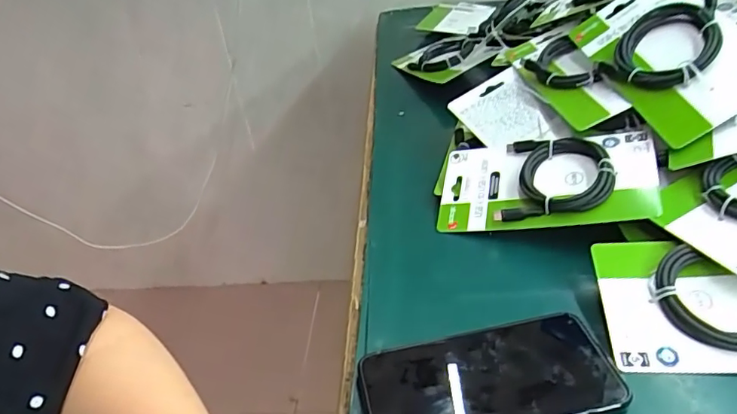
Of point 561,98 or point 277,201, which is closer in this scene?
point 561,98

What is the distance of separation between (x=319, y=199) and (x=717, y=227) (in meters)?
1.13

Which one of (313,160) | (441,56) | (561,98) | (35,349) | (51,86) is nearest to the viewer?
(35,349)

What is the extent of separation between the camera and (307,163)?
4.514 ft

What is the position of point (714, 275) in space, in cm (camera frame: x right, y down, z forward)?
(24.2, 4.8, 37.6)

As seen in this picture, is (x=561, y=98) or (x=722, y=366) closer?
(x=722, y=366)

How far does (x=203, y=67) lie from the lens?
1237 mm

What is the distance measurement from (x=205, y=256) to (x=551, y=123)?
1192mm

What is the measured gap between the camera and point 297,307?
1580 mm

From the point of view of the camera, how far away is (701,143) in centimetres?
43.3

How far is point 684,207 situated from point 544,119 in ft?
0.61

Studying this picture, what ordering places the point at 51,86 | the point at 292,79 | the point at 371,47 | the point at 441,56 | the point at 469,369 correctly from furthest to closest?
1. the point at 51,86
2. the point at 292,79
3. the point at 371,47
4. the point at 441,56
5. the point at 469,369

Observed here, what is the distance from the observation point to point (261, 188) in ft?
4.74

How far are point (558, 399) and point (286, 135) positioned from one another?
3.559 ft

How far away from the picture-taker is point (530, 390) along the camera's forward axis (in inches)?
13.03

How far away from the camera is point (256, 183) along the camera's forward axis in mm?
1431

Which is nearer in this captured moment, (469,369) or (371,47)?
(469,369)

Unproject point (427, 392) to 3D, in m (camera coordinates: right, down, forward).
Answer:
(0.037, 0.116, 0.336)

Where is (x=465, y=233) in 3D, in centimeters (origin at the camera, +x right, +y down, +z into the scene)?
(8.6, 2.4, 48.1)

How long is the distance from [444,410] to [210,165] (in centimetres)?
113.1

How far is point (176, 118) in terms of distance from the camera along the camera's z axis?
1.38 m

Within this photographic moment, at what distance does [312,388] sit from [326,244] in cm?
43.6

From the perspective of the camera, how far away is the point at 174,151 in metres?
1.37
